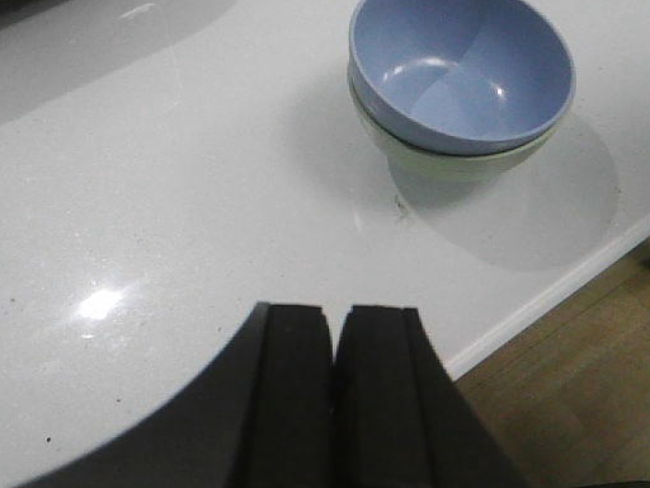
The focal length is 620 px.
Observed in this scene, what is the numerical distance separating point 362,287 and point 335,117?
0.13 metres

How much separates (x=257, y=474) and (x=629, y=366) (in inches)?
45.26

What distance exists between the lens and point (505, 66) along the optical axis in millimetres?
402

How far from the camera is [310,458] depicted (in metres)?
0.08

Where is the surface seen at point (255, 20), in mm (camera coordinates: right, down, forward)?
(-54, -175, 482)

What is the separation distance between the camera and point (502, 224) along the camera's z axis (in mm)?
381

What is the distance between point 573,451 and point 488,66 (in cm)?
81.4

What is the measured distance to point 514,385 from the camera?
1077 millimetres

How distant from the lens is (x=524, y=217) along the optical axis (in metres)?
0.38

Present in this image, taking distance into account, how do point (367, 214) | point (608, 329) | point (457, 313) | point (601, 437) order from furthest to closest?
point (608, 329), point (601, 437), point (367, 214), point (457, 313)

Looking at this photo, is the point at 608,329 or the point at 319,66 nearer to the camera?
the point at 319,66

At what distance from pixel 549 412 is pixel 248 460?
3.537 feet

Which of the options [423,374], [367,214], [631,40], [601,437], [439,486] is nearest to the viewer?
[439,486]

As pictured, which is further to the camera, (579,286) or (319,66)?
(319,66)

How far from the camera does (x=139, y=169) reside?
41.6 centimetres

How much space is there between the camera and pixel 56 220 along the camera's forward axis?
0.40m

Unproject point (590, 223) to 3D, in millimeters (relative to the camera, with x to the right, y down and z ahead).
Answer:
(162, -13, 378)

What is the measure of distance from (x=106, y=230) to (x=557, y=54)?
0.30 metres

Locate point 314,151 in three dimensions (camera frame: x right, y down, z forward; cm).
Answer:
(-0.7, -6.2, 41.5)

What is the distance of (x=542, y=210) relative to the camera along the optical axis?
38.5 cm

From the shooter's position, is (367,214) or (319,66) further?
(319,66)

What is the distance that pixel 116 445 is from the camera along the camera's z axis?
74mm

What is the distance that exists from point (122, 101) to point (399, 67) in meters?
0.20
